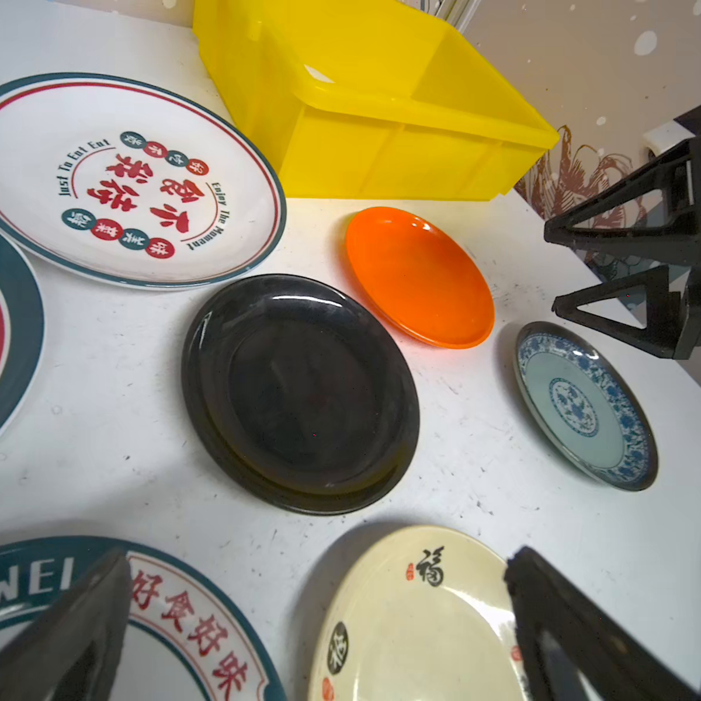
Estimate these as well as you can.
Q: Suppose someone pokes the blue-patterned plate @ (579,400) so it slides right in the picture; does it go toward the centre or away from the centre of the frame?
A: away from the centre
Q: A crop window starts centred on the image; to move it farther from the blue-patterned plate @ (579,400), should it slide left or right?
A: left
